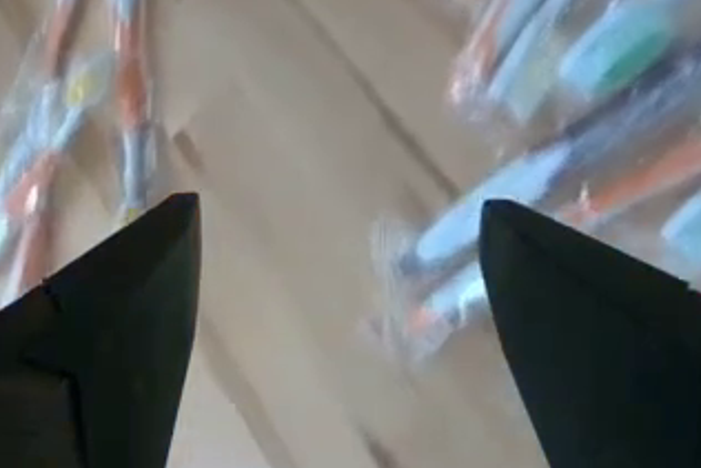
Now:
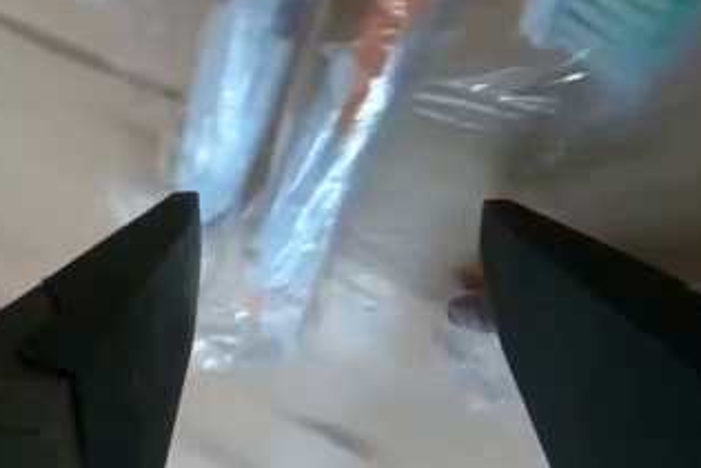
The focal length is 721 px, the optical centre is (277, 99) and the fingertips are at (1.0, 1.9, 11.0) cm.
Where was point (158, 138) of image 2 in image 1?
[427, 210]
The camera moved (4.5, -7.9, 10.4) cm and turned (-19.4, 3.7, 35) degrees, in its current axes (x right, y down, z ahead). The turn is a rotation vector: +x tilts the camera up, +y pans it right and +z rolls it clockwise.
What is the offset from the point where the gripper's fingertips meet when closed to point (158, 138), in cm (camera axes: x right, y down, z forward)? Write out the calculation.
In image 1: (427, 210)
Lens distortion: small
Without the rotation = (427, 210) rotated by (19.4, -3.7, -35) degrees = (348, -116)
Shift in y = -116 − 138 = -254 px
Pixels from centre = -116 − 99 = -215 px
Depth = (focal length × move down − pixels from centre × move ahead) / shift = (721 × (-7.9) − (-215) × 10.4) / (-254) = (-5695.9 − (-2236)) / (-254) = -3459.9 / (-254) = 13.6 cm
Right of the camera = (x − centre x) × depth / focal length = (158 − 277) × 13.6 / 721 = -2.2 cm
Down from the camera = (y − centre y) × depth / focal length = (138 − 99) × 13.6 / 721 = 0.7 cm
From the fingertips = (right, down, depth) − fingertips = (-2.2, 0.7, 13.6) − (1.0, 1.9, 11.0) = (-3.2, -1.2, 2.6) cm
Would the fingertips close on that exact spot? no
